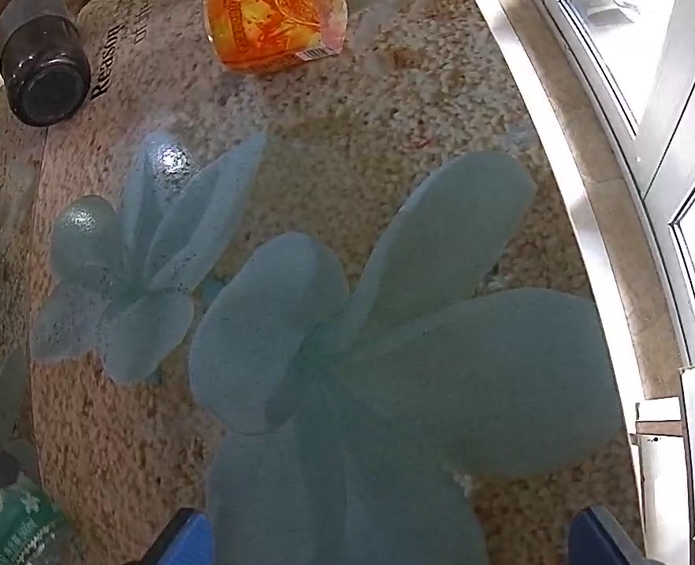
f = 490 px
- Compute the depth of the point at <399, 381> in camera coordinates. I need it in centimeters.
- 18.1 cm from the camera.
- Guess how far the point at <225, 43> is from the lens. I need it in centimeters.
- The point at <225, 43> sits about 20.5 cm away.
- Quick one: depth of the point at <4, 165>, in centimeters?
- It's roughly 35.9 cm from the lens.
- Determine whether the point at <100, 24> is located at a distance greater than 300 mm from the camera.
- yes
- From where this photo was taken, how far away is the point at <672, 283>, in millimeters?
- Close to 746 mm.
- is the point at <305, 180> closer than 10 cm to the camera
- no
